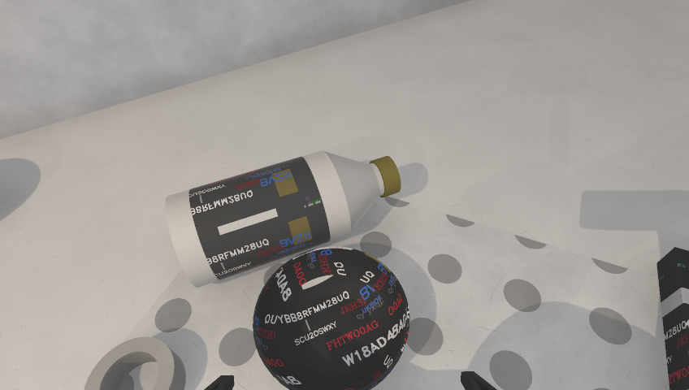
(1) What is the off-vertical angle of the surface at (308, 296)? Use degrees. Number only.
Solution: 53
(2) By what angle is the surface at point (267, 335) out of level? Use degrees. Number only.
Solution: 60
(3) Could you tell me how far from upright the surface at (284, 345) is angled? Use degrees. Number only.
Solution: 50
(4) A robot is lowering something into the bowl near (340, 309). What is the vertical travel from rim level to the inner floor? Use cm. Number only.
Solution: 3
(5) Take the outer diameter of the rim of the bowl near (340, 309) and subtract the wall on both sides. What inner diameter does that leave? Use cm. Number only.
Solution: 9
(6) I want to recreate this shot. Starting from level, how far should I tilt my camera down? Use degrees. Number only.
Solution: 49
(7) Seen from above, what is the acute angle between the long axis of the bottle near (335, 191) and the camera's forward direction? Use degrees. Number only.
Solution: 71
